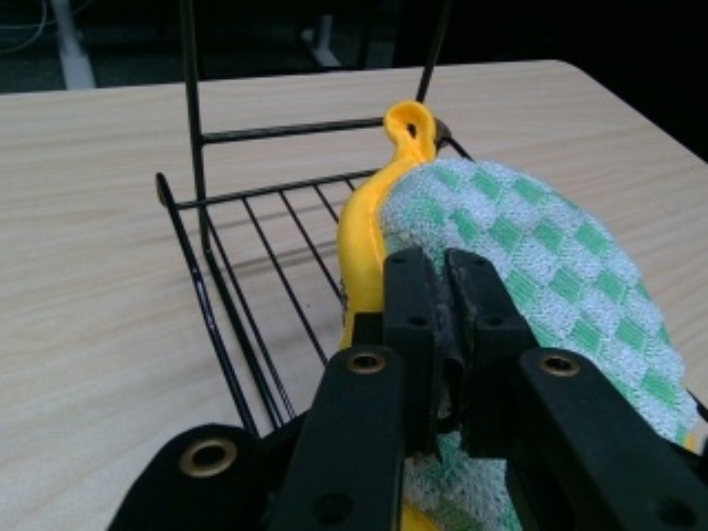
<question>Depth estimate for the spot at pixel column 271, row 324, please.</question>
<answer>Estimated at 0.222m.</answer>
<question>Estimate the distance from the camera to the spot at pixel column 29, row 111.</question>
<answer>Roughly 0.291m from the viewpoint.</answer>
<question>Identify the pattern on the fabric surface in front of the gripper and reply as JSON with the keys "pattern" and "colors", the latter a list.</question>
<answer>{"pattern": "checked", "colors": ["green", "white"]}</answer>
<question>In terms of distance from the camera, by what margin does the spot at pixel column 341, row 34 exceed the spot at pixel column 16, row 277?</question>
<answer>1.516m farther.</answer>
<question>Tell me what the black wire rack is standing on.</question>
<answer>A light wood-look tabletop</answer>
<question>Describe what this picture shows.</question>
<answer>A black gripper is in front of a yellow object with a green-and-white checked fabric surface, beside a black wire rack on a light wood-look table.</answer>
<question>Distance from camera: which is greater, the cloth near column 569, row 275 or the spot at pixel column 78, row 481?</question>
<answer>The spot at pixel column 78, row 481 is farther.</answer>
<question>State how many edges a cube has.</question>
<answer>12 edges</answer>
